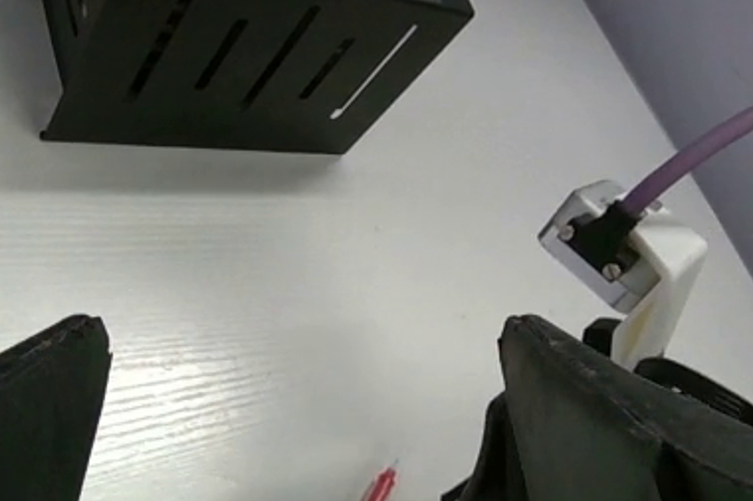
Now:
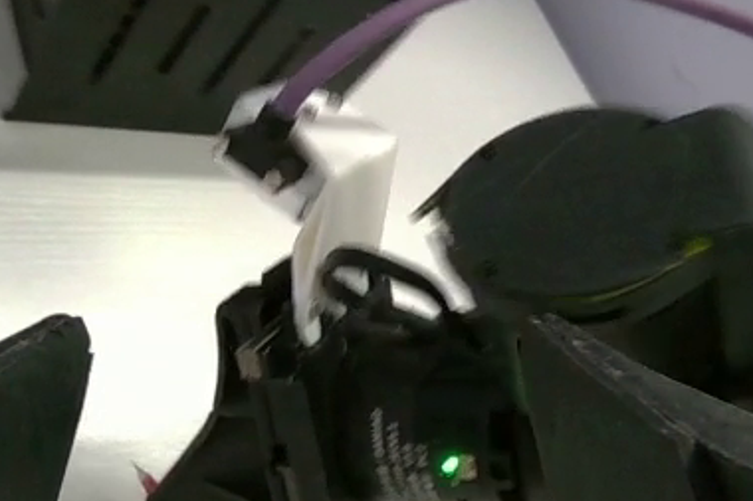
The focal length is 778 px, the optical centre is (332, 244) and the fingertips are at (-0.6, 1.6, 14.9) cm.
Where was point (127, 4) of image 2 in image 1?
[163, 21]
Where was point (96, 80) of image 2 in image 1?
[133, 98]
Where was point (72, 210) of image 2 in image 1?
[111, 231]
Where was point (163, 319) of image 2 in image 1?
[211, 343]
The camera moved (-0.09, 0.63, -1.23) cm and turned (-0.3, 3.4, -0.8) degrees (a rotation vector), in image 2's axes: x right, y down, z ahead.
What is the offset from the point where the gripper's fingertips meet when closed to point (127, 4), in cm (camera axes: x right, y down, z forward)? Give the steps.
Match in image 1: (163, 21)
Lens distortion: small
Corrected for the turn = (163, 21) rotated by (0.3, -3.4, 0.8) degrees = (117, 11)
Disparity in x = 117 - 127 = -10 px
Pixels from centre = 117 - 332 = -215 px
Depth = (focal length * move right - pixels from centre * move ahead) / disparity = (778 * (-0.09) - (-215) * (-1.23)) / (-10) = (-70.02 - 264.45) / (-10) = -334.47 / (-10) = 33.4 cm
Right of the camera = (x - centre x) * depth / focal length = (127 - 332) * 33.4 / 778 = -8.8 cm
Down from the camera = (y - centre y) * depth / focal length = (4 - 244) * 33.4 / 778 = -10.3 cm
Offset = (right, down, depth) - fingertips = (-8.8, -10.3, 33.4) - (-0.6, 1.6, 14.9) = (-8.2, -11.9, 18.5) cm
Is that point where the fingertips would close? no
